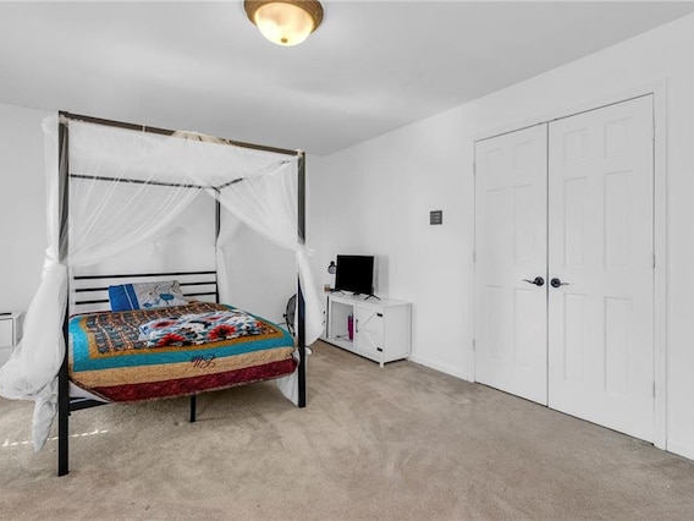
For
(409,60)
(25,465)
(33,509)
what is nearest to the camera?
(33,509)

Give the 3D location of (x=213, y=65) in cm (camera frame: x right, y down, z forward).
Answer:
(-101, -147, 306)

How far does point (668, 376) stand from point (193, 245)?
192 inches

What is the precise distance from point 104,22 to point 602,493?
155 inches

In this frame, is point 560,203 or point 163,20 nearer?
point 163,20

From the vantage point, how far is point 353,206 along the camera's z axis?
543 cm

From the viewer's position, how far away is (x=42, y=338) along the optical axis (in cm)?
231

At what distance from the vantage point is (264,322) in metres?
3.57

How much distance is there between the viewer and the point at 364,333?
459 cm

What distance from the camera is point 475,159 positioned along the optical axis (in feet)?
12.2

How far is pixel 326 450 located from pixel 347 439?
0.19m

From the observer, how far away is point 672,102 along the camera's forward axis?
8.02 ft

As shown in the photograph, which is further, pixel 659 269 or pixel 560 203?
pixel 560 203

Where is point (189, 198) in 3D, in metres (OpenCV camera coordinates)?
(-1.21, -0.48, 3.15)

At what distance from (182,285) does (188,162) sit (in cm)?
250

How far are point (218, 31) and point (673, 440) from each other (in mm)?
3855

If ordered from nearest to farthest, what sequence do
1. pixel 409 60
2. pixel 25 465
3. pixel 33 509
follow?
1. pixel 33 509
2. pixel 25 465
3. pixel 409 60

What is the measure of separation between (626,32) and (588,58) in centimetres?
31

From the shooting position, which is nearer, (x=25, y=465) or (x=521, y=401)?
(x=25, y=465)

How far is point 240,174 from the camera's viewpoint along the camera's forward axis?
127 inches

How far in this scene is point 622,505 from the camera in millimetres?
1962

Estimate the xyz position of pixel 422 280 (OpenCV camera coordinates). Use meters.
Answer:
(0.82, 0.22, 4.36)

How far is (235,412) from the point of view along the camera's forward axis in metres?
3.13
